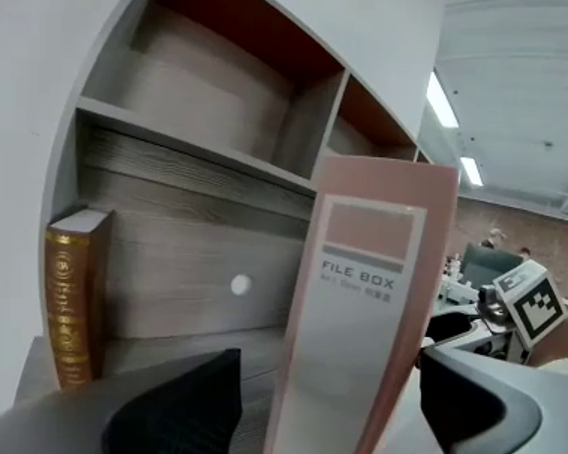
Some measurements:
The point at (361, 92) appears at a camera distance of 38 cm.
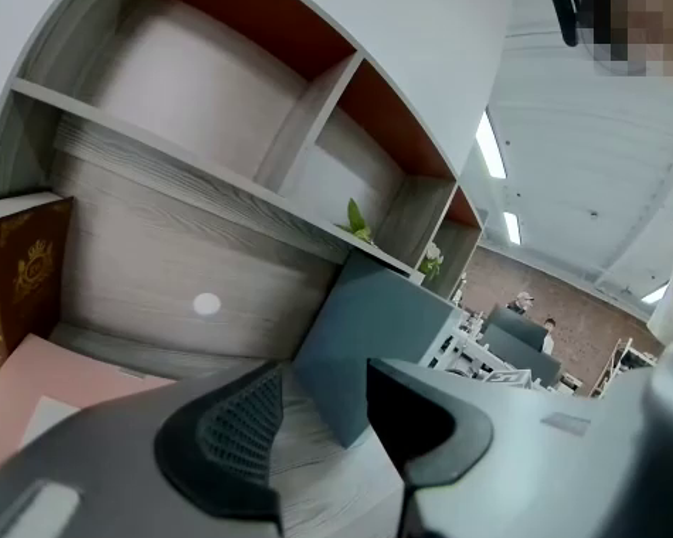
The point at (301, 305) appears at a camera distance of 47 cm.
